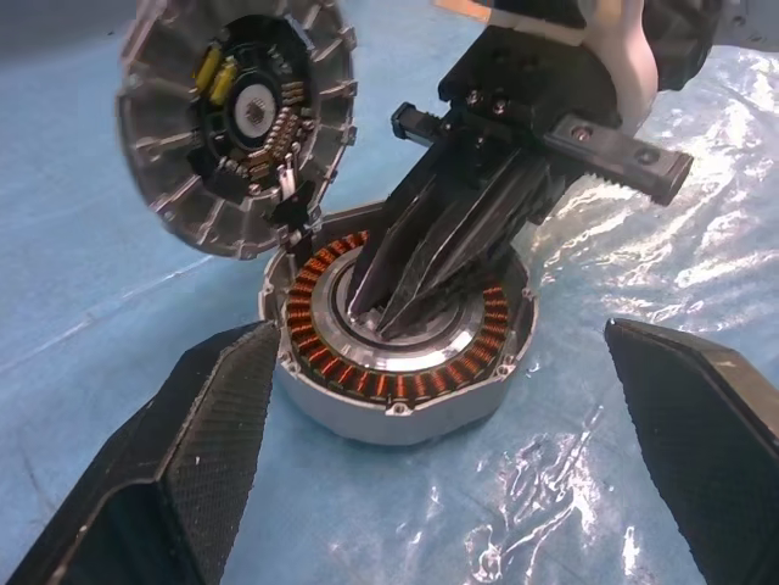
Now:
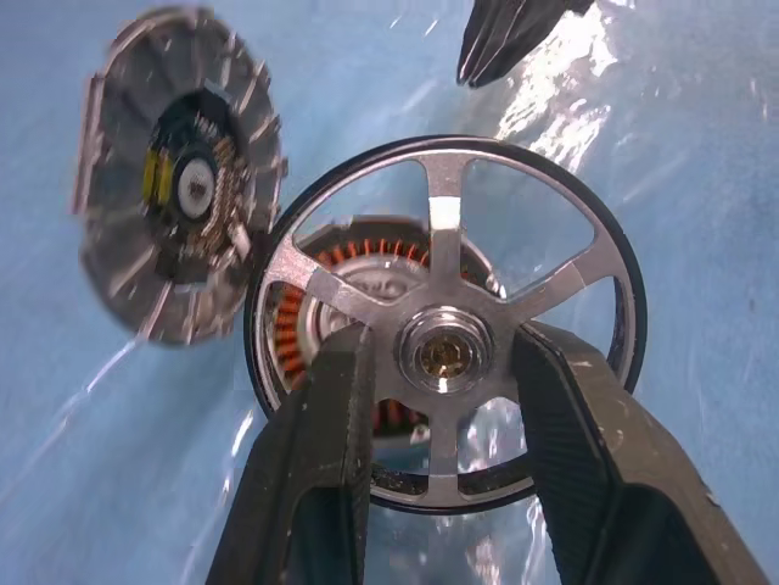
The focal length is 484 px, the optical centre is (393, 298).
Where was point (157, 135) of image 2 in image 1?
[226, 41]
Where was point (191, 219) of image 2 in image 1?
[242, 137]
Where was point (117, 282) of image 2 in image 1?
[143, 140]
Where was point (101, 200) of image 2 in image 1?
[150, 59]
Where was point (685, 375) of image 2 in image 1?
hidden
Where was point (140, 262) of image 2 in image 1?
[172, 138]
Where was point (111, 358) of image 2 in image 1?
[147, 281]
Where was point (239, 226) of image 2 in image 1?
[290, 169]
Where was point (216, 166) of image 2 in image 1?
[281, 101]
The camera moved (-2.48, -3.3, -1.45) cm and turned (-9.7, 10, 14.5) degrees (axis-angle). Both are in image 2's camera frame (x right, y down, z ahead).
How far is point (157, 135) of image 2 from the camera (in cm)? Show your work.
Match in image 1: (226, 41)
Lens distortion: small
Without the rotation = (226, 41) rotated by (9.7, -10, -14.5) degrees = (12, -33)
Parallax in y = -33 - 135 = -168 px
Pixels from centre = -33 - 298 = -331 px
Depth = (focal length × move down - pixels from centre × move ahead) / parallax = (484 × (-3.3) - (-331) × (-1.45)) / (-168) = (-1597.2 - 479.95) / (-168) = -2077.15 / (-168) = 12.4 cm
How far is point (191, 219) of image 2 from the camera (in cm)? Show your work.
Match in image 1: (242, 137)
Lens distortion: small
Without the rotation = (242, 137) rotated by (9.7, -10, -14.5) degrees = (74, 85)
Parallax in y = 85 - 219 = -134 px
Pixels from centre = 85 - 298 = -213 px
Depth = (focal length × move down - pixels from centre × move ahead) / parallax = (484 × (-3.3) - (-213) × (-1.45)) / (-134) = (-1597.2 - 308.85) / (-134) = -1906.05 / (-134) = 14.2 cm
